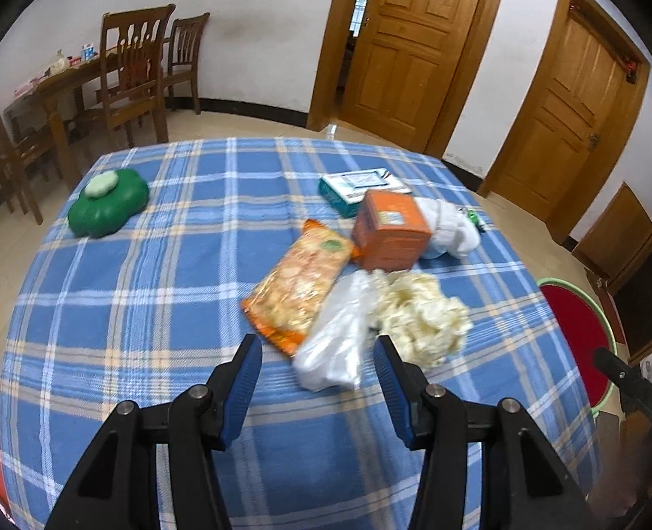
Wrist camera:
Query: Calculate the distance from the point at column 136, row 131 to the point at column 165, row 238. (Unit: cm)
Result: 216.6 cm
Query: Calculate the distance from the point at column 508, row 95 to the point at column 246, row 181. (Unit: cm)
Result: 179.2 cm
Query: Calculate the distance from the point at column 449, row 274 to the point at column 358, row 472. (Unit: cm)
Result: 18.2 cm
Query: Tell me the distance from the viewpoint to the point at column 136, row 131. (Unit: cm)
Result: 150.3 cm
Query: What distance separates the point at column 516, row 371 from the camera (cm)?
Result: 16.7 cm
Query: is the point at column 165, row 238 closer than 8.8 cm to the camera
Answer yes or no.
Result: no
